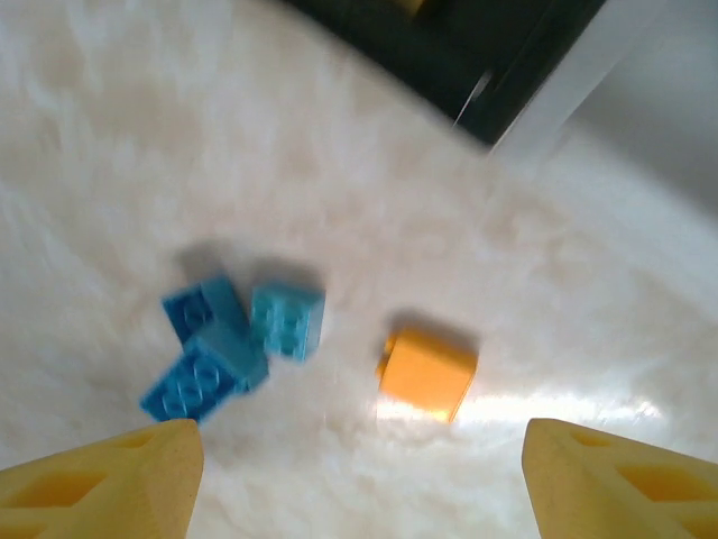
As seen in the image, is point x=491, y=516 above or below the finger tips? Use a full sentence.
Point x=491, y=516 appears below the finger tips in the image.
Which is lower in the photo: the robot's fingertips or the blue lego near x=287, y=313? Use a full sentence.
The robot's fingertips are lower in the photo.
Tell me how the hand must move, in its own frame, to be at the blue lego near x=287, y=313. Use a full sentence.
In the gripper's frame, the offset from the fingertips to the blue lego near x=287, y=313 is 34 millimetres to the left, 37 millimetres down and 114 millimetres forward.
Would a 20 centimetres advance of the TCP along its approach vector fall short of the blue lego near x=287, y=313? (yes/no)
No.
